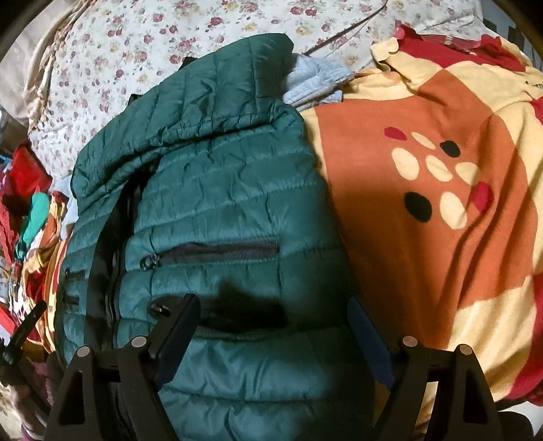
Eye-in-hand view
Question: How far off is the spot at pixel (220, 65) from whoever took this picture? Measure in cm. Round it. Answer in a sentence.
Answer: Relative to the camera, the spot at pixel (220, 65) sits at a depth of 23 cm.

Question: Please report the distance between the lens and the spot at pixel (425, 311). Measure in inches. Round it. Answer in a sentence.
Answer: The distance from the camera to the spot at pixel (425, 311) is 4 in.

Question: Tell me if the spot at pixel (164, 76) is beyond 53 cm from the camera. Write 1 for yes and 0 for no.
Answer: 0

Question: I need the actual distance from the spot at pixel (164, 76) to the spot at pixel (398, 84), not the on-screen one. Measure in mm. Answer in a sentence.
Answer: The Euclidean distance from the spot at pixel (164, 76) to the spot at pixel (398, 84) measures 443 mm.

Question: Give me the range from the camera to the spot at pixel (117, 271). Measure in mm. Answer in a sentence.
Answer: In camera coordinates, the spot at pixel (117, 271) has a depth of 182 mm.

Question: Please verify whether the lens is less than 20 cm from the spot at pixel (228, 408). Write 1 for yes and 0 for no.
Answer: 1

